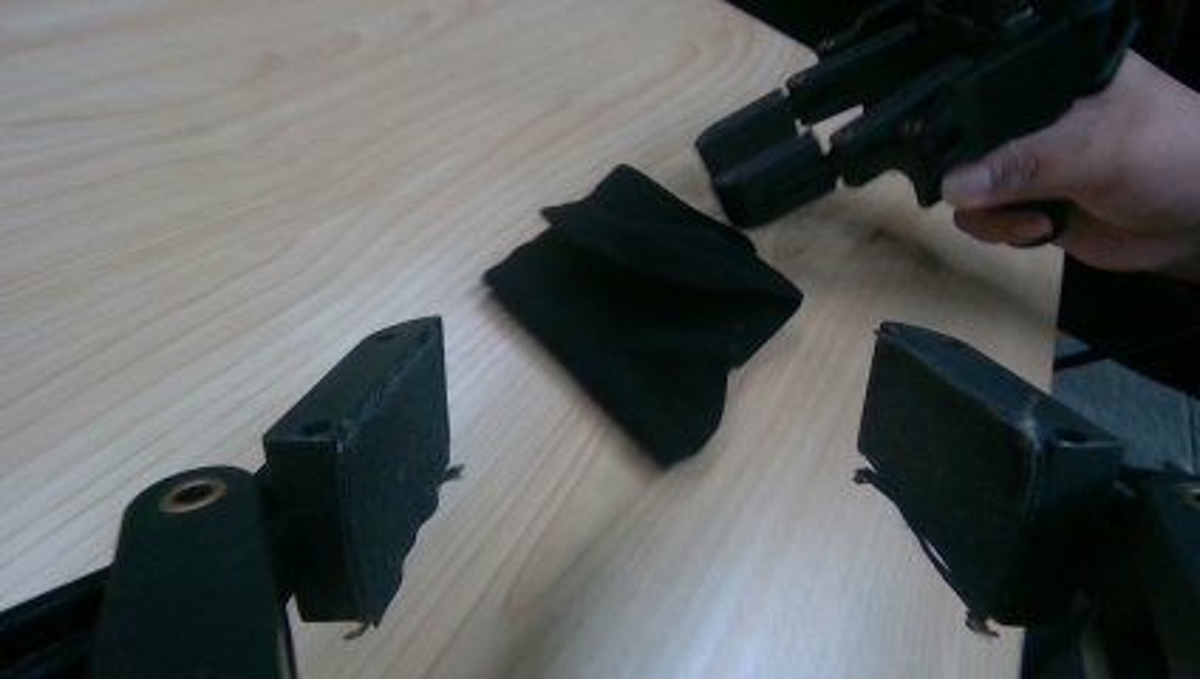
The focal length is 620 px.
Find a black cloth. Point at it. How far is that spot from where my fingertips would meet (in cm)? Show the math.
Where the fingertips would meet: pixel (652, 380), depth ≈ 11.4 cm
Black cloth: pixel (638, 289), depth ≈ 21.8 cm
Forward = object depth − fingertip depth = 21.8 − 11.4 = 10.4 cm
Right of the fingertips ≈ 0.4 cm
Down from the fingertips ≈ -2.5 cm
Straight-line distance = √(forward² + right² + down²) = √(10.4² + 0.4² + (-2.5)²) = 10.7 cm
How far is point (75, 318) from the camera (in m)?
0.17
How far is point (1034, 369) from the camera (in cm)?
26.9
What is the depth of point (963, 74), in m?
0.19
